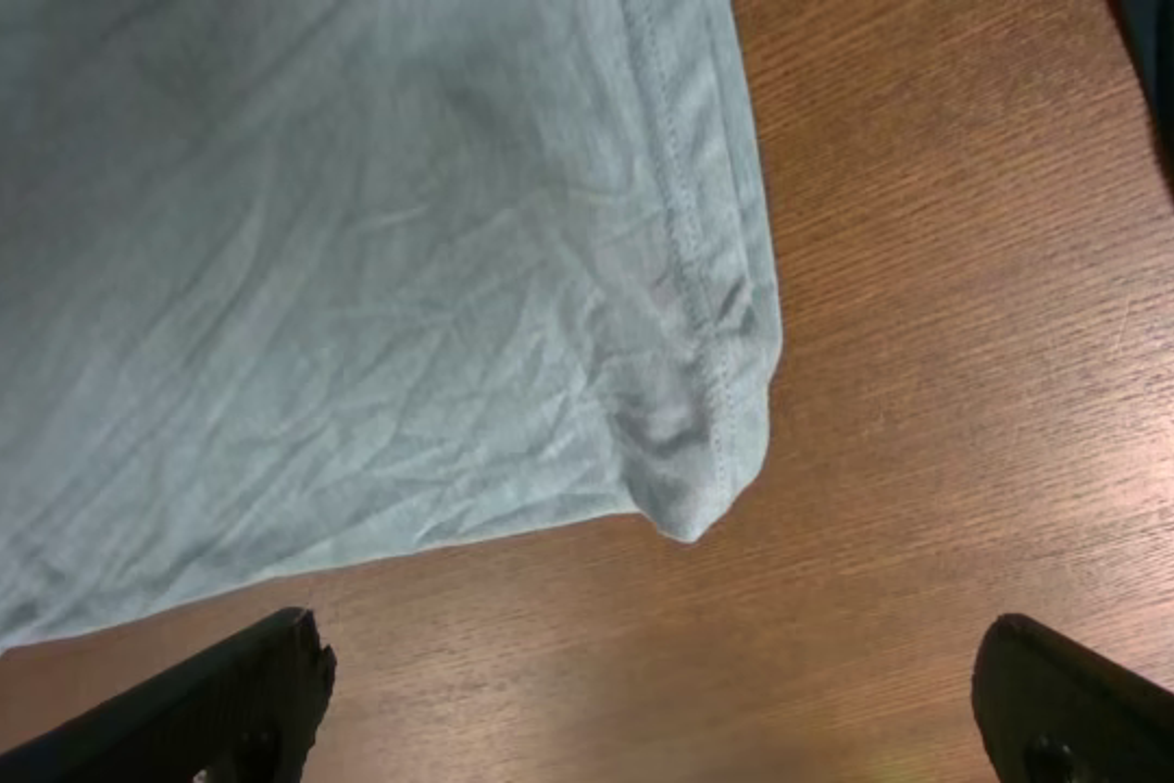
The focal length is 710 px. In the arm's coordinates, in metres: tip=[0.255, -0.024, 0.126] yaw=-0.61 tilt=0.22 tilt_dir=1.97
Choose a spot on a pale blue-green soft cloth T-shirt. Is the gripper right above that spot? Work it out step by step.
Pale blue-green soft cloth T-shirt: at (368, 290)
Going straight down, the gripper lands at: (733, 371)
Error right in the picture ≈ -0.123 m
Error up in the picture ≈ 0.020 m
Picture right, in the arm's axes = (cos(yaw), sin(yaw)) = (cos(-0.61), sin(-0.61)) = (0.820, -0.573)
Picture up, in the arm's axes = (-sin(yaw), cos(yaw)) = (0.573, 0.820)
Move = error right × picture right + error up × picture up = -0.123 × (0.820, -0.573) + 0.020 × (0.573, 0.820) = (-0.089, 0.087) m
Target = tip + move = (0.255, -0.024) + (-0.089, 0.087) = (0.166, 0.063) m
Distance to move = √((-0.089)² + 0.087²) = 0.124 m
Lined up (within 0.02 m)? 0.124 ≥ 0.02, so no
